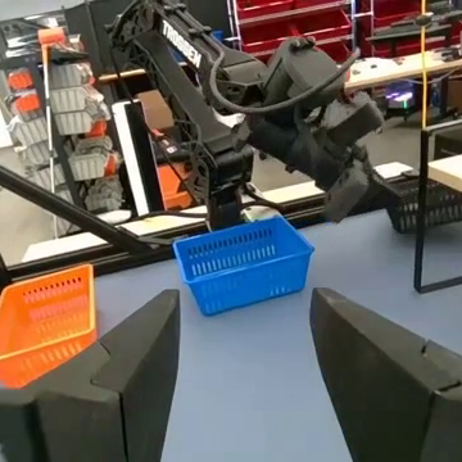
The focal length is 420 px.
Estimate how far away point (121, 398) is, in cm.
5.7
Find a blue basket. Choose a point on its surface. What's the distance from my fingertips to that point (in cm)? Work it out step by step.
Where the fingertips would meet: pixel (244, 303), depth ≈ 10.9 cm
Blue basket: pixel (249, 271), depth ≈ 45.4 cm
Forward = object depth - fingertip depth = 45.4 - 10.9 = 34.5 cm
Right of the fingertips ≈ 3.9 cm
Down from the fingertips ≈ 2.4 cm
Distance = √(forward² + right² + down²) = √(34.5² + 3.9² + 2.4²) = 34.8 cm
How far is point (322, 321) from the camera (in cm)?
9.7
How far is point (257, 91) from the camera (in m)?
0.45
